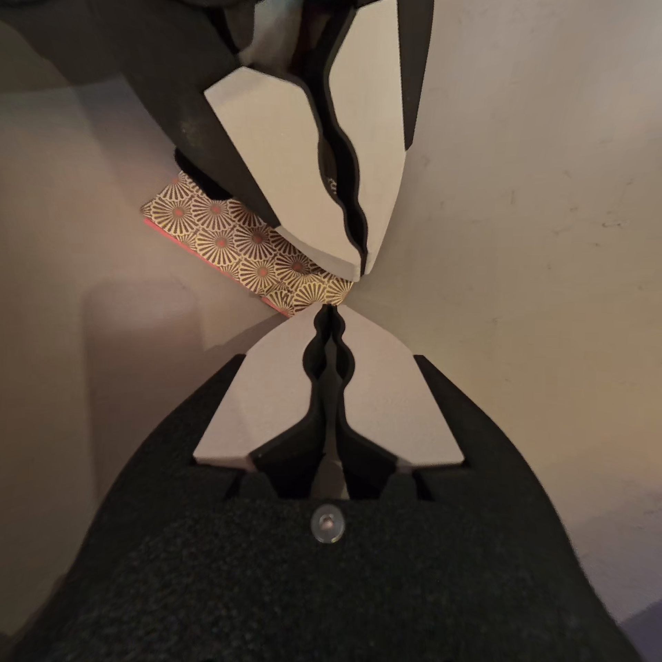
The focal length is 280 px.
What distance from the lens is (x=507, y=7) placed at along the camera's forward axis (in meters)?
0.180

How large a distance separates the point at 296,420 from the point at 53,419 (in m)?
0.127

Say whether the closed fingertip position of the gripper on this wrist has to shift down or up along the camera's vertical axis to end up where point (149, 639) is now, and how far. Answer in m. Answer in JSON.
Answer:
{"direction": "down", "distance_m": 0.052}

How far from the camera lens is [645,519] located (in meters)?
0.157

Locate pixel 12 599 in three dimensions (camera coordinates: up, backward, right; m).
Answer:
(-0.111, -0.115, -0.132)

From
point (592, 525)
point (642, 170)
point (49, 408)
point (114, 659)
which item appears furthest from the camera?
point (642, 170)

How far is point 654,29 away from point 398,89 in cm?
26.4

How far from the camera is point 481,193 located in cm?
16.5

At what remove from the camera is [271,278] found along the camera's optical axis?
0.144 m

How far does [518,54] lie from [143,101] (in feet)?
0.764

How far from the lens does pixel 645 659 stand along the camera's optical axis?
5.85 inches

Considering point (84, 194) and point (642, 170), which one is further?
point (642, 170)

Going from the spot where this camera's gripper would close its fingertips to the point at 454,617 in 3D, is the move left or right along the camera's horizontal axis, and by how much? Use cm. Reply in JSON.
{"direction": "right", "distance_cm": 1.8}

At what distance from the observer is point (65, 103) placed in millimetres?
138

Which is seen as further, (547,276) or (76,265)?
(547,276)

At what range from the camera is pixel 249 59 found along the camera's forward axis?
0.086m

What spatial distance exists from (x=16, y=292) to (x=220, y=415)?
0.133 metres

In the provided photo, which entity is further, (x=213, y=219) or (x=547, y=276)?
(x=547, y=276)

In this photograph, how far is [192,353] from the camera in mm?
135

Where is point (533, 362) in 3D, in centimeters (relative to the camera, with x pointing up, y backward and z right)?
(-1.8, -15.9, 11.5)

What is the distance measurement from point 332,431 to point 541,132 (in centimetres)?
22.2

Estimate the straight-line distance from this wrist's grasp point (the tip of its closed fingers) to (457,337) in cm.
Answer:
7.3

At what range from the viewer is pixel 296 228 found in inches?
4.09

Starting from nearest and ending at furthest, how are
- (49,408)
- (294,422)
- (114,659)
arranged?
1. (114,659)
2. (294,422)
3. (49,408)

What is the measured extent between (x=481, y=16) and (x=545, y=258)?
0.528 ft

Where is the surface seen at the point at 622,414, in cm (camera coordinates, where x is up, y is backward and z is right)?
(-4.9, -16.2, 17.0)

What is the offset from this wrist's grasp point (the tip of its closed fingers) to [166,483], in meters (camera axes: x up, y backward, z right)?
(-0.043, 0.085, -0.034)
